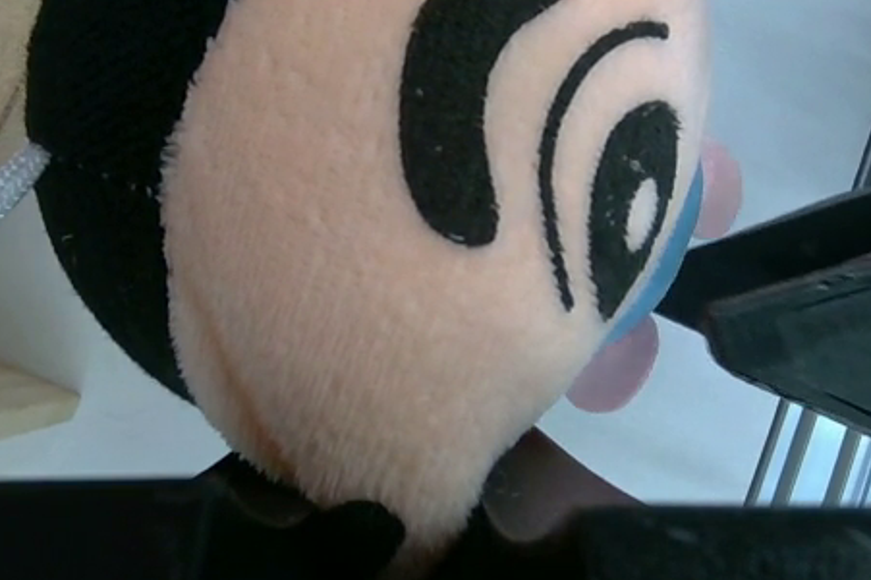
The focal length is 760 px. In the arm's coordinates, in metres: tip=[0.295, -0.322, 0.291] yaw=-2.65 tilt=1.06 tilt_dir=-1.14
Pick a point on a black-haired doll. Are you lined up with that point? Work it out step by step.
Black-haired doll: pixel (410, 176)
Going straight down, the gripper lands at: (404, 351)
Offset right in the image ~ -0.008 m
Offset up in the image ~ 0.011 m
Image right, in the arm's axes = (cos(yaw), sin(yaw)) = (cos(-2.65), sin(-2.65)) = (-0.882, -0.472)
Image up, in the arm's axes = (-sin(yaw), cos(yaw)) = (0.472, -0.882)
Move = offset right * image right + offset up * image up = -0.008 * (-0.882, -0.472) + 0.011 * (0.472, -0.882) = (0.012, -0.006) m
Goal = tip + move = (0.295, -0.322) + (0.012, -0.006) = (0.307, -0.328) m
Distance to move = sqrt(0.012**2 + (-0.006)**2) = 0.013 m
Lined up (within 0.02 m)? 0.013 < 0.02, so yes
